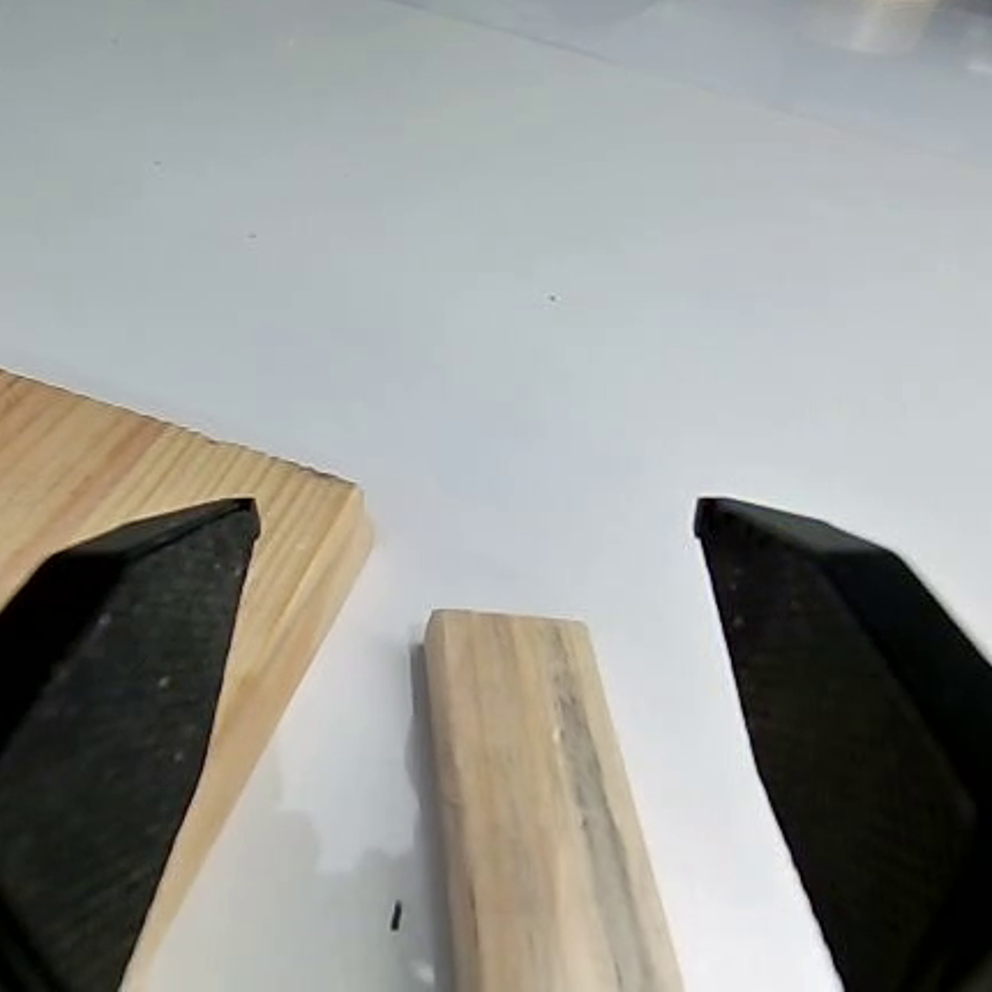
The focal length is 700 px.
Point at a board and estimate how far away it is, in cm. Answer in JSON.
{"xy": [552, 893], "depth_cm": 12.0}
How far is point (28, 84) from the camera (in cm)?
35.6
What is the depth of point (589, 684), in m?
0.148
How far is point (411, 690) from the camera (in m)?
0.159
